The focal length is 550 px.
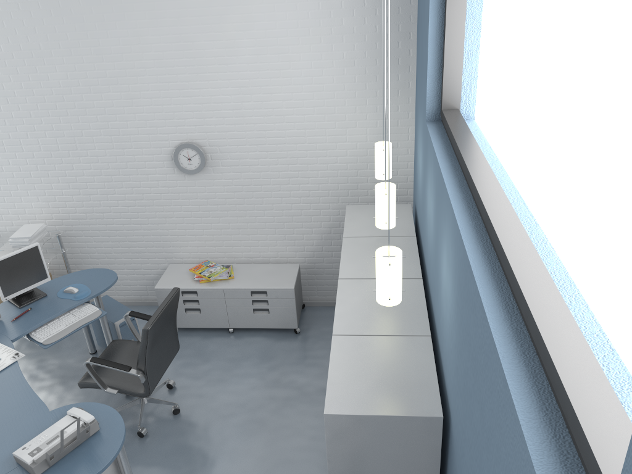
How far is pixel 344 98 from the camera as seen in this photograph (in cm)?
433

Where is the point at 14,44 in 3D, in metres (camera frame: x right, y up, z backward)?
(-2.41, 1.54, -4.37)

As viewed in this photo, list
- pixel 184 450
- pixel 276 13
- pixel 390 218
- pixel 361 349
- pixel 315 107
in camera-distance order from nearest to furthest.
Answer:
pixel 361 349
pixel 390 218
pixel 184 450
pixel 276 13
pixel 315 107

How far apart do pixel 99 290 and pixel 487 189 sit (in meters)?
3.20

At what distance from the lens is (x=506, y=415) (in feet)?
4.44

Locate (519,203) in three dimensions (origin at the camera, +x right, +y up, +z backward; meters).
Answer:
(0.84, 0.14, -2.26)

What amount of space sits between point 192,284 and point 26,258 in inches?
51.8

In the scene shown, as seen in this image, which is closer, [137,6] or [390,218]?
[390,218]

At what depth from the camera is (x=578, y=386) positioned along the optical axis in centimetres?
118

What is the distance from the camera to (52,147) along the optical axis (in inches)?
187

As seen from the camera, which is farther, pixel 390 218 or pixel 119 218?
pixel 119 218

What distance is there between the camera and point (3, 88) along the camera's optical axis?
455cm

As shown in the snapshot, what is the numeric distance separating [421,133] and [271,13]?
4.78 ft

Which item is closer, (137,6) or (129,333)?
(137,6)

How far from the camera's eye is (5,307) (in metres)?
4.10

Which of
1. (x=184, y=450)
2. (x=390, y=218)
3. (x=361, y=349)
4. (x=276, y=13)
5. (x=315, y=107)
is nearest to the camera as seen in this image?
(x=361, y=349)

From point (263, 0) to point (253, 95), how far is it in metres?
0.71

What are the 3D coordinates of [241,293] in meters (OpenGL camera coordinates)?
(-0.64, -0.49, -4.71)

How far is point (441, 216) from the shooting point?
265cm

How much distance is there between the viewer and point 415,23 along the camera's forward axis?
13.2 feet

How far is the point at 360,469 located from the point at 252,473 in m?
1.25

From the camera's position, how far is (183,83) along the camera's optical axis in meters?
4.39

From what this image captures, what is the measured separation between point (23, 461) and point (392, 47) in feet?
11.6
